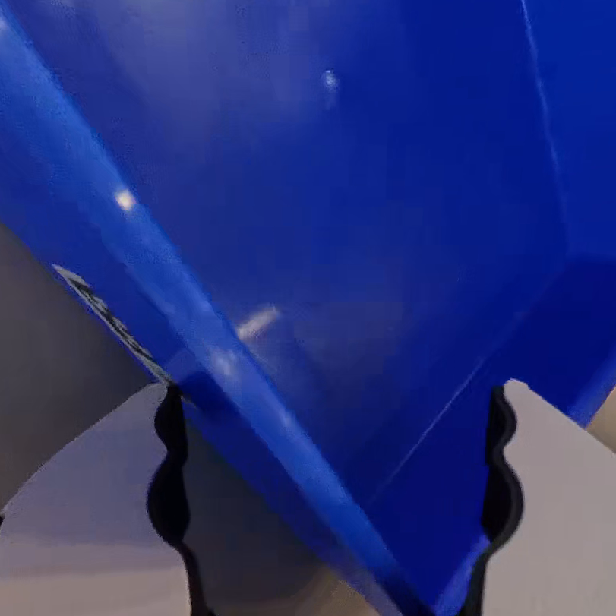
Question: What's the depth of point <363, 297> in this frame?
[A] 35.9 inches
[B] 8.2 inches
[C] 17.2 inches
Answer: [B]

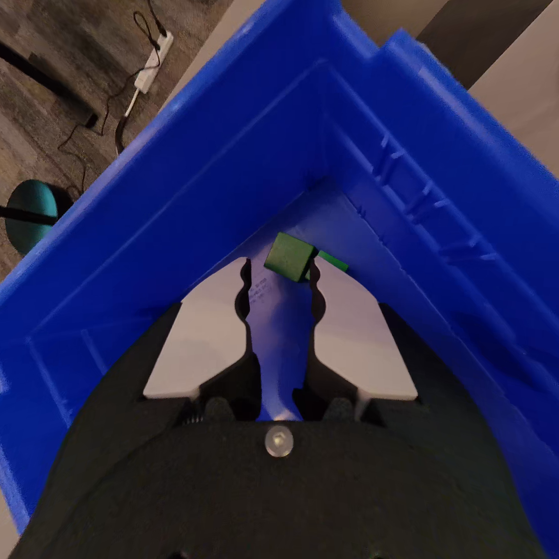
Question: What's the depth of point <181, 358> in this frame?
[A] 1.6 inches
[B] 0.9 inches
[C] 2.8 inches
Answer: [C]

